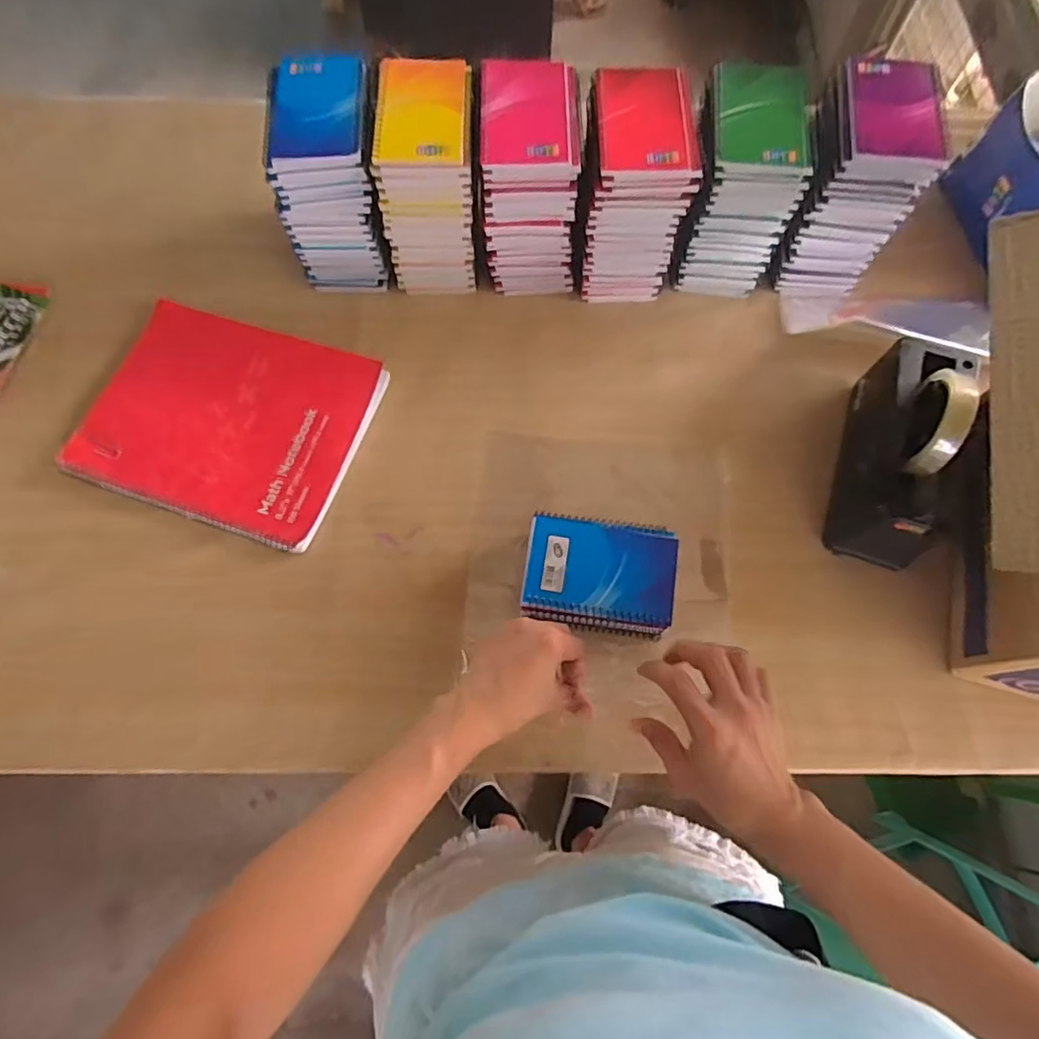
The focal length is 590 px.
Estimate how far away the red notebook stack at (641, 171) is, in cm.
61.7
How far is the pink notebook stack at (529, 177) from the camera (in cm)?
62.3
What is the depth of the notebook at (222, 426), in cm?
60.4
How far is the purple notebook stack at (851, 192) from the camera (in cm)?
63.2
